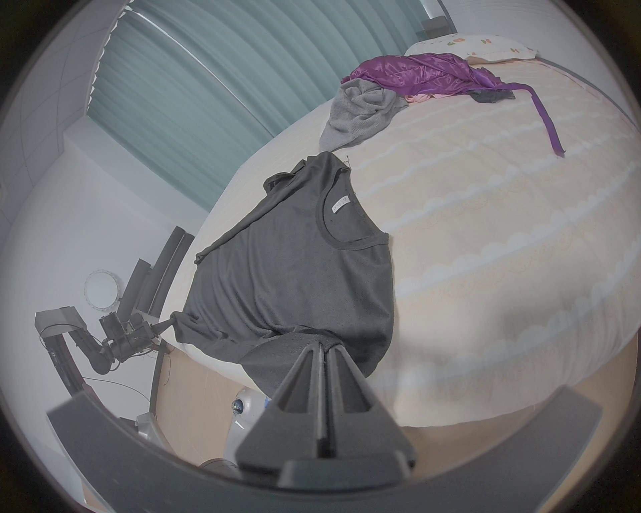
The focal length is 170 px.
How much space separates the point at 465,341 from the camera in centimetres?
9.8

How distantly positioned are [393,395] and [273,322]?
160mm

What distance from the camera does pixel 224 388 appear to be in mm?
770

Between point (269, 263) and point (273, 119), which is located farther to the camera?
point (273, 119)

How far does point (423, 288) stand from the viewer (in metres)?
0.14

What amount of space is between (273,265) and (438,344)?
0.24 m

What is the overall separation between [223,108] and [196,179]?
3.525ft

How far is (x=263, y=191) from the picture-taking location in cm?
51.7

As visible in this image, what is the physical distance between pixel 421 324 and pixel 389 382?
5.5cm

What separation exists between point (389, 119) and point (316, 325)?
438 millimetres

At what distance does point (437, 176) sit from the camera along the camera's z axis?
0.595 ft

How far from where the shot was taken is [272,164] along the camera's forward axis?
652 millimetres

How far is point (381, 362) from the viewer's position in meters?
0.13

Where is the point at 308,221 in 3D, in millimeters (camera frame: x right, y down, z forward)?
(-19, -57, 279)

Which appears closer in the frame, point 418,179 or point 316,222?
point 418,179

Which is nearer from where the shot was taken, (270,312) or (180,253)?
(270,312)

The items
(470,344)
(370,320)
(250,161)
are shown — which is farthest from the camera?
(250,161)

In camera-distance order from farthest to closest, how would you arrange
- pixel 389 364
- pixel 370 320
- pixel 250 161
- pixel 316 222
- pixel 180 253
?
pixel 180 253 > pixel 250 161 > pixel 316 222 > pixel 370 320 > pixel 389 364

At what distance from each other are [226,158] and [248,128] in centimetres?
47.6

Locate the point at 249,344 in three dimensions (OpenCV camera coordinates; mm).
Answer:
(-97, 120, 210)

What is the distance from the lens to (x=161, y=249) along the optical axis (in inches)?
69.20

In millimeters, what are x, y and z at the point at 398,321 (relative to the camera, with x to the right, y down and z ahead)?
(68, 57, 137)

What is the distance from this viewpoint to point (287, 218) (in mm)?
324
